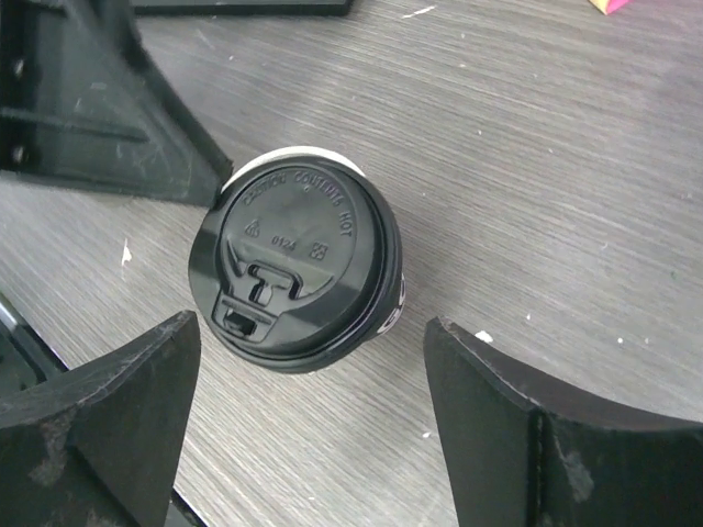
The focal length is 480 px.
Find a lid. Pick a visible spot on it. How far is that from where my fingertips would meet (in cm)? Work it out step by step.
Where the fingertips would meet: at (310, 327), depth ~ 14.9 cm
Lid: at (311, 331), depth ~ 17.1 cm
Forward = object depth - fingertip depth = 17.1 - 14.9 = 2.2 cm
Right of the fingertips ~ 0.0 cm
Down from the fingertips ~ 0.4 cm
Straight-line distance = sqrt(forward**2 + right**2 + down**2) = sqrt(2.2**2 + 0.0**2 + 0.4**2) = 2.2 cm
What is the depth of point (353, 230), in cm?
17.5
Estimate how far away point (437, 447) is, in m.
0.260
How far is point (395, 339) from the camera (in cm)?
28.6
